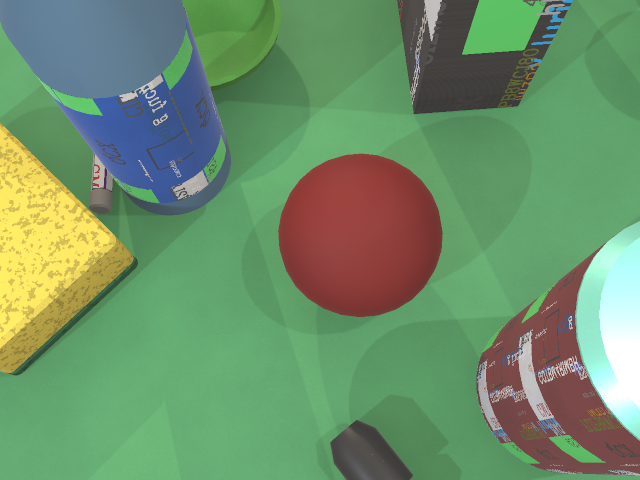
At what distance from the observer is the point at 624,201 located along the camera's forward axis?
0.29m

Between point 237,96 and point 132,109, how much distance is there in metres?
0.11

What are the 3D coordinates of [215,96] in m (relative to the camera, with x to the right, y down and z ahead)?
(-0.054, -0.074, 0.316)

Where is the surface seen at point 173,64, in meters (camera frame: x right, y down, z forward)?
(-0.049, -0.059, 0.206)

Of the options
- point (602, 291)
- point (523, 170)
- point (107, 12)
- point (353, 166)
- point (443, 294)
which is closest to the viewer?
point (602, 291)

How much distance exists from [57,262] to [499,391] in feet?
0.59

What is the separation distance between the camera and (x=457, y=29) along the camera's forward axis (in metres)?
0.25

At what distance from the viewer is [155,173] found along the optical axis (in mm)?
253

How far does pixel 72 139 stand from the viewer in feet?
1.01

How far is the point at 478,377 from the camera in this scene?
257 millimetres

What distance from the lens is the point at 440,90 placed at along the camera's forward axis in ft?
0.96

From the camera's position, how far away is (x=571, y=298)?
161mm

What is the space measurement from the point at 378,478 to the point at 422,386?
0.156 ft

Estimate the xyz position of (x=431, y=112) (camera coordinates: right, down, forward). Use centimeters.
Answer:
(5.6, -6.4, 31.0)

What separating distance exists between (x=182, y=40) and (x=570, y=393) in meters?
0.16

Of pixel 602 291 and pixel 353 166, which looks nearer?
pixel 602 291

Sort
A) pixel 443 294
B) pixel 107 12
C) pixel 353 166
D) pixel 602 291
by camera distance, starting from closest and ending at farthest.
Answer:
pixel 602 291 < pixel 107 12 < pixel 353 166 < pixel 443 294

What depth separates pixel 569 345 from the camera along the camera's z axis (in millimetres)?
158

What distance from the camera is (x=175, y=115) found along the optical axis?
0.23m

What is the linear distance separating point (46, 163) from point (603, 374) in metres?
0.27

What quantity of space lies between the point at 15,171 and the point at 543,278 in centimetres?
23.8

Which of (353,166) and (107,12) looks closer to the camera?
(107,12)

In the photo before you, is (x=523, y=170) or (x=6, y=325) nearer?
(x=6, y=325)
